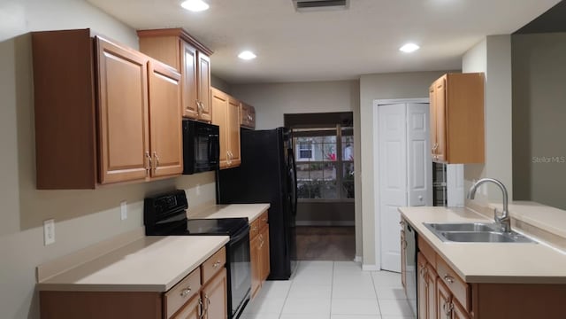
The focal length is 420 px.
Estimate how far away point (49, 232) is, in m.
1.994
